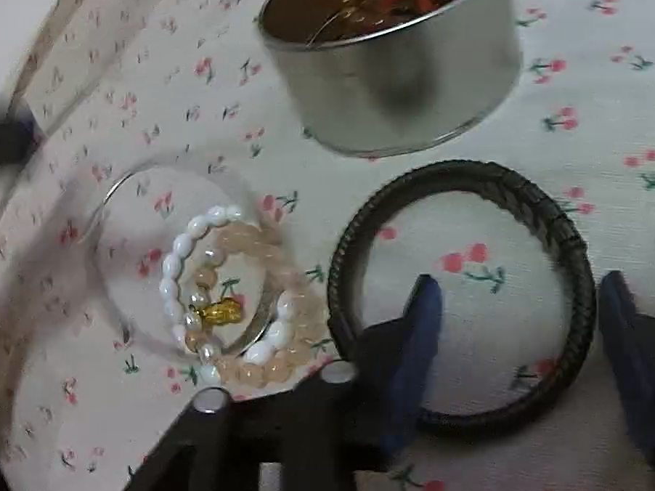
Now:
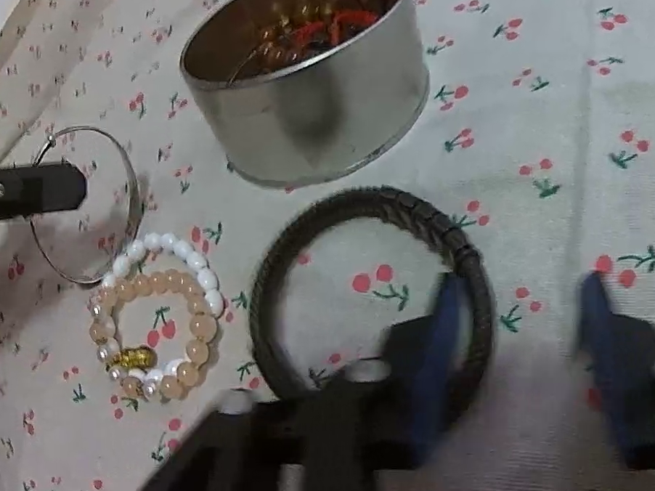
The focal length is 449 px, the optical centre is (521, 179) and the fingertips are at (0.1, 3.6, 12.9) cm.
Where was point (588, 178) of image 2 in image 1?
out of view
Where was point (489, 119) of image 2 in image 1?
[590, 97]
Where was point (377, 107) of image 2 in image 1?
[469, 77]
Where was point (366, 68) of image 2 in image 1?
[458, 36]
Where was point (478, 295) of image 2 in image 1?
[583, 285]
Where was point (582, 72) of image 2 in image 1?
out of view
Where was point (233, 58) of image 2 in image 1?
[313, 20]
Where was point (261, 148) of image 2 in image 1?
[343, 115]
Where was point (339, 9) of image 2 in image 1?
out of view
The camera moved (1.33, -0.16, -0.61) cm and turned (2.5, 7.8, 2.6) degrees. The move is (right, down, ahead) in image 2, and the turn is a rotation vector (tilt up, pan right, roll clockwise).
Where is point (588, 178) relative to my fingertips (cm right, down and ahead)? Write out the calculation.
Match in image 1: out of view, so can't triangulate
Depth by eye ≈ 13.7 cm
Right of the camera = (x - centre x) × depth / focal length = (588 - 521) × 13.7 / 449 = 2.0 cm
Down from the camera = (y - centre y) × depth / focal length = (178 - 179) × 13.7 / 449 = 0.0 cm
Offset = (right, down, depth) - fingertips = (2.0, 0.0, 13.7) - (0.1, 3.6, 12.9) = (1.9, -3.6, 0.8) cm
Would the fingertips close on that exact spot? no
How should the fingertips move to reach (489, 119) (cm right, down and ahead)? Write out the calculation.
Match in image 1: (590, 97)
Lens distortion: small
Without the rotation = (590, 97) rotated by (-2.5, -7.8, -2.6) degrees = (525, 116)
Shift in x = 525 - 489 = 36 px
Pixels from centre = 525 - 521 = 4 px
Depth = (focal length × move right - pixels from centre × move ahead) / shift = (449 × 1.33 - 4 × (-0.61)) / 36 = (597.17 - (-2.44)) / 36 = 599.61 / 36 = 16.7 cm
Right of the camera = (x - centre x) × depth / focal length = (489 - 521) × 16.7 / 449 = -1.2 cm
Down from the camera = (y - centre y) × depth / focal length = (119 - 179) × 16.7 / 449 = -2.2 cm
Offset = (right, down, depth) - fingertips = (-1.2, -2.2, 16.7) - (0.1, 3.6, 12.9) = (-1.3, -5.8, 3.8) cm
Would the fingertips close on that exact spot? no
